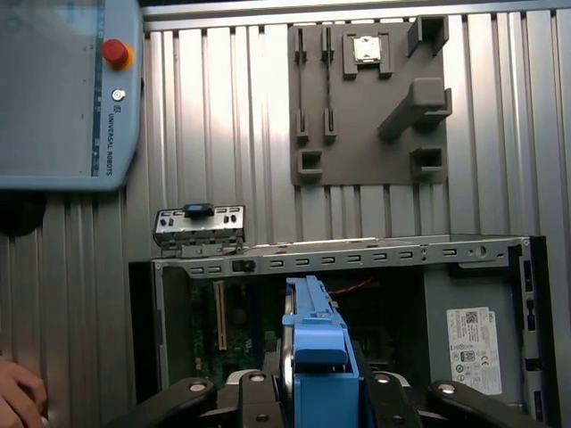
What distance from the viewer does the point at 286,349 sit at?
0.430 feet

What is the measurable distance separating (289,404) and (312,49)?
0.464m

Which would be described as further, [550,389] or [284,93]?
[284,93]

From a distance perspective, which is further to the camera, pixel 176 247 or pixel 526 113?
pixel 526 113

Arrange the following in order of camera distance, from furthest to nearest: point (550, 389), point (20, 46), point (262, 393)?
1. point (20, 46)
2. point (550, 389)
3. point (262, 393)

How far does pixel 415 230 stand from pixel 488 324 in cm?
17.8

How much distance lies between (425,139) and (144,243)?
40.3 cm

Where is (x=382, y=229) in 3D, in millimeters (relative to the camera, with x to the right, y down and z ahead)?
(129, 15, 470)

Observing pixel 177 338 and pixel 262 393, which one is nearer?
pixel 262 393

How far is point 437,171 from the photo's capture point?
0.466 meters

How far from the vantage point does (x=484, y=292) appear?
31.1 centimetres

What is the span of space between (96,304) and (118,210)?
0.131 meters

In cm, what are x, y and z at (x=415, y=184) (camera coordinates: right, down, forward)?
(17.4, -4.6, 47.3)

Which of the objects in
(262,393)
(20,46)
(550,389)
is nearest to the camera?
(262,393)

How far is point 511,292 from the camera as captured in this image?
1.016ft

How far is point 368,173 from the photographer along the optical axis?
1.539ft

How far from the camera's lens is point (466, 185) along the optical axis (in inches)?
18.55

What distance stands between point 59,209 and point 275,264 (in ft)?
1.172

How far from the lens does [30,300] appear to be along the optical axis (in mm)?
480

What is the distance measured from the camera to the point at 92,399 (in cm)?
47.5

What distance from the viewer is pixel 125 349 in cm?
47.6

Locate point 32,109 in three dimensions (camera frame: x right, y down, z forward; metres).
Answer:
(-0.332, -0.144, 0.459)

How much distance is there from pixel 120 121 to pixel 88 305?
25.1cm
